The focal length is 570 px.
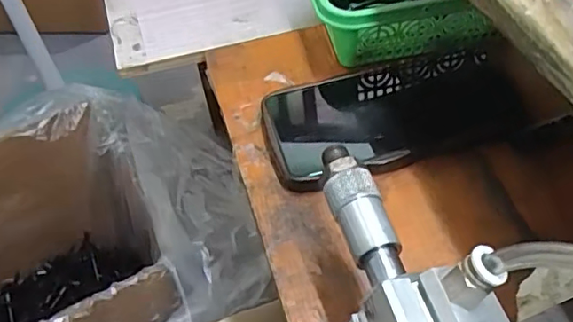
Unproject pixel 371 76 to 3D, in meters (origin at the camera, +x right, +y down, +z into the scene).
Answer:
(0.061, -0.061, 0.405)

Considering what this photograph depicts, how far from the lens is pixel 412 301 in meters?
0.201

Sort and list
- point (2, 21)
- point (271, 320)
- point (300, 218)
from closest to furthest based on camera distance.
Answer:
point (300, 218) < point (271, 320) < point (2, 21)

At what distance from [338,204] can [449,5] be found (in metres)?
0.186

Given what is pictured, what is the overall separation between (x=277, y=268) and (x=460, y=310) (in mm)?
135

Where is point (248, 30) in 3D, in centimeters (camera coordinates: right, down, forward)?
(-2.9, -10.2, 44.2)

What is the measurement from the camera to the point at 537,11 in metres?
0.226

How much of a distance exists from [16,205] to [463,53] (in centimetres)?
67.9

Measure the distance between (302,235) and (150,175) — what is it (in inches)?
12.95

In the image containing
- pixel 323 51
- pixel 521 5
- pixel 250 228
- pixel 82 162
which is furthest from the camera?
pixel 82 162

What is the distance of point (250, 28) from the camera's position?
442 millimetres

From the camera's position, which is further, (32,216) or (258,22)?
(32,216)

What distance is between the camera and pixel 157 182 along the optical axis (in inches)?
23.87

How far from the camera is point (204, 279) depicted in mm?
575

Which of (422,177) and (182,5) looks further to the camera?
(182,5)

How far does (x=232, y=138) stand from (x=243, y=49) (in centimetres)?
9.0

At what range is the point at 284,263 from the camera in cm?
31.2

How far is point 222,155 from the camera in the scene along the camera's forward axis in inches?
31.74

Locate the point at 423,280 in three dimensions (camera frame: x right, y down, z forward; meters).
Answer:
(0.049, 0.043, 0.201)

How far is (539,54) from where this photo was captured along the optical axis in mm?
223

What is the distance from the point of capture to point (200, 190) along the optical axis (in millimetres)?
610

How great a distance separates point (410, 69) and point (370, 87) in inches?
1.26

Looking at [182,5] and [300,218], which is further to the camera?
[182,5]
